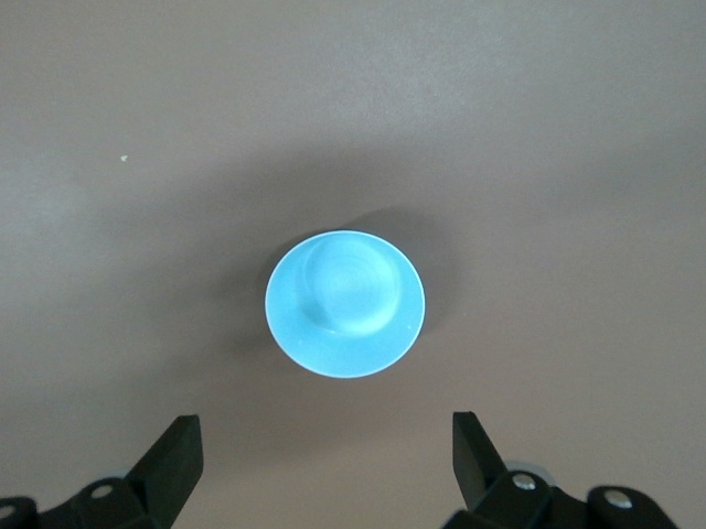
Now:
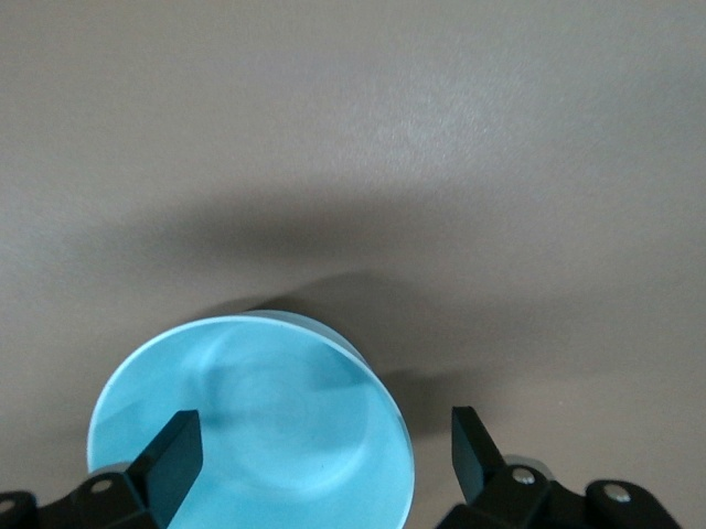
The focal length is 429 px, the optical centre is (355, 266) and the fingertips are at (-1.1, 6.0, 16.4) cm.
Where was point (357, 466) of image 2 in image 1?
[395, 313]
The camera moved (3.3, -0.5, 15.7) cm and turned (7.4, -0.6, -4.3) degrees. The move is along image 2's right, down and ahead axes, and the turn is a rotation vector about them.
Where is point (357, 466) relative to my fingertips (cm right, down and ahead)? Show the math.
In image 1: (395, 313)
Lens distortion: small
Without the rotation = (395, 313) rotated by (-7.4, 0.6, 4.3) degrees = (395, 373)
Disparity in y = 373 - 466 = -93 px
Pixels from centre = 373 - 266 = 107 px
Depth = (focal length * move down - pixels from centre * move ahead) / disparity = (429 * (-0.5) - 107 * 15.7) / (-93) = (-214.5 - 1679.9) / (-93) = -1894.4 / (-93) = 20.4 cm
Right of the camera = (x - centre x) * depth / focal length = (357 - 355) * 20.4 / 429 = 0.1 cm
Down from the camera = (y - centre y) * depth / focal length = (466 - 266) * 20.4 / 429 = 9.5 cm
From the fingertips = (right, down, depth) - fingertips = (0.1, 9.5, 20.4) - (-1.1, 6.0, 16.4) = (1.2, 3.5, 4.0) cm
If I closed now, would that point be between the fingertips? no
